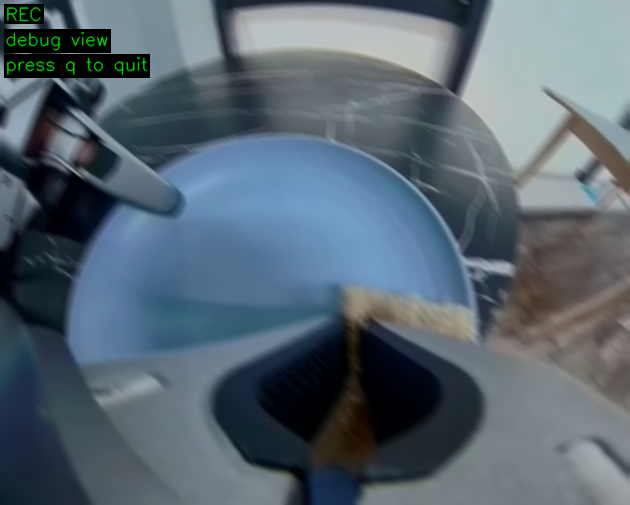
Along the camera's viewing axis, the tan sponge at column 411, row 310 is 109 millimetres out.
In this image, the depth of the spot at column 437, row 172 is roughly 183 millimetres.
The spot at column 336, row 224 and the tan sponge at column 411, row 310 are 78 millimetres apart.
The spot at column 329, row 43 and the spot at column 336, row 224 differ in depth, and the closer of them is the spot at column 336, row 224.
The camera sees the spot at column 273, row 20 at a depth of 515 millimetres.
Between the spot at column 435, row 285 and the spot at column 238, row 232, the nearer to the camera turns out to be the spot at column 435, row 285.
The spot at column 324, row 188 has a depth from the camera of 160 millimetres.
